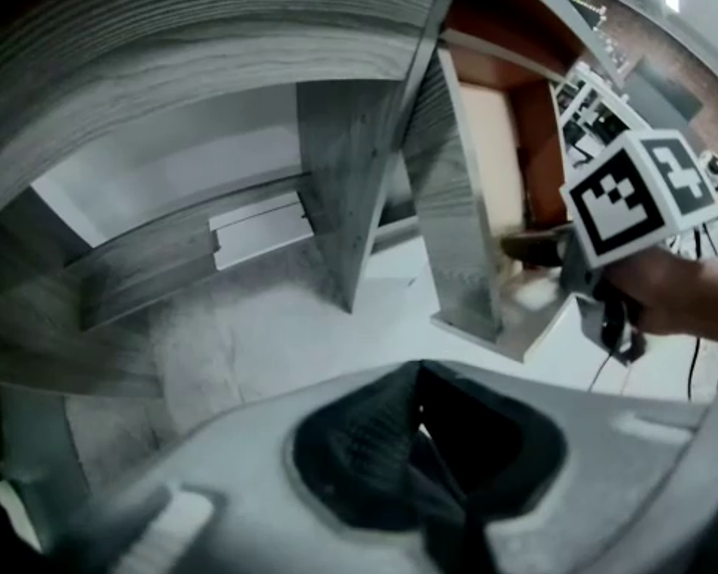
larger camera distance the point at (534, 303) or the point at (402, 115):
The point at (534, 303).
camera-to-point at (435, 298) distance:
71.8 cm.
the point at (319, 136) depth from viewpoint:
31.4 cm.
the point at (453, 267) distance to camera:
17.5 cm.
the point at (444, 263) distance to camera:
18.4 cm.
